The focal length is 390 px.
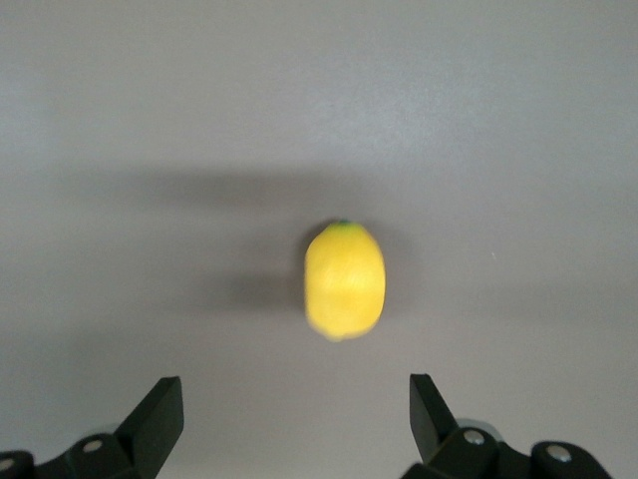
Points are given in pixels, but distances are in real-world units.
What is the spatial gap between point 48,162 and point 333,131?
0.745 feet

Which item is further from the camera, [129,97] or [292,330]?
[292,330]

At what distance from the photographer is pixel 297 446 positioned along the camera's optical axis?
0.36m

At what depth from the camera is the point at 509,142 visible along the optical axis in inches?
11.86

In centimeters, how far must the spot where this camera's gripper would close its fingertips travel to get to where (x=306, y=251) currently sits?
16.5

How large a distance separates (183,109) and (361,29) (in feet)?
0.48

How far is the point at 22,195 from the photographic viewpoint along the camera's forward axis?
30.9 centimetres

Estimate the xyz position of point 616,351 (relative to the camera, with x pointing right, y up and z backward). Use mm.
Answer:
(264, -99, -342)

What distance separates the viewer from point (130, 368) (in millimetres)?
345

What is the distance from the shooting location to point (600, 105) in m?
0.29

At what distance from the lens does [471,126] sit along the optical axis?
0.30 m

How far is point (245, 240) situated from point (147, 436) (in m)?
0.21

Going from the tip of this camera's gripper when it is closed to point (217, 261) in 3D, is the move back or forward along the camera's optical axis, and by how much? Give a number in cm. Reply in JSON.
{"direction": "forward", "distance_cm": 15.9}

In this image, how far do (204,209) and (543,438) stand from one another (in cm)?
37.6

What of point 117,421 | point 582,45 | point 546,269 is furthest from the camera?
point 117,421

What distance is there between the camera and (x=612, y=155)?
30.4cm

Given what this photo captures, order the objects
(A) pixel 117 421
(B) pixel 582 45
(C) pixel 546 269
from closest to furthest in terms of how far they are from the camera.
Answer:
(B) pixel 582 45 → (C) pixel 546 269 → (A) pixel 117 421

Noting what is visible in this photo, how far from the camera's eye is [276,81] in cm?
29.0

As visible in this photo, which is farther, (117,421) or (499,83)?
(117,421)

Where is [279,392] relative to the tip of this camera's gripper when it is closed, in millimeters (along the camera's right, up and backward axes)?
(-27, -78, -187)

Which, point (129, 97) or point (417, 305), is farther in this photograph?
point (417, 305)

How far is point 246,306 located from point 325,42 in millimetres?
219

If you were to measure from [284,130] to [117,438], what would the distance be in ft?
0.78

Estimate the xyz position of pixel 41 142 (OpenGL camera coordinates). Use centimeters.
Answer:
(-22.0, 7.8, -30.0)

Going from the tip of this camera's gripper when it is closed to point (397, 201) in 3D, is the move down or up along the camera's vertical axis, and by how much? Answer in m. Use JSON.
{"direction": "up", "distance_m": 0.092}

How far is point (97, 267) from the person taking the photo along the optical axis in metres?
0.32

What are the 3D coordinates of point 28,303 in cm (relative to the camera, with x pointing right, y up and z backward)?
(-25.3, -5.4, -33.0)
